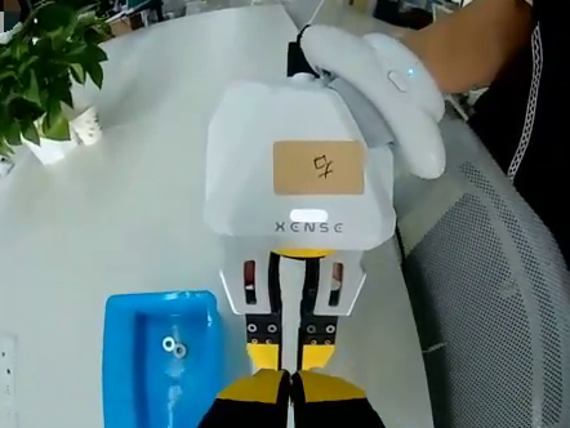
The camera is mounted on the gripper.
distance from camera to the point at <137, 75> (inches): 25.9
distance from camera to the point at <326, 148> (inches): 2.9
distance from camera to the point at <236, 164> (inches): 3.1
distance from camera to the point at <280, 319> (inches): 6.2
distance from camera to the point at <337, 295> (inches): 6.0
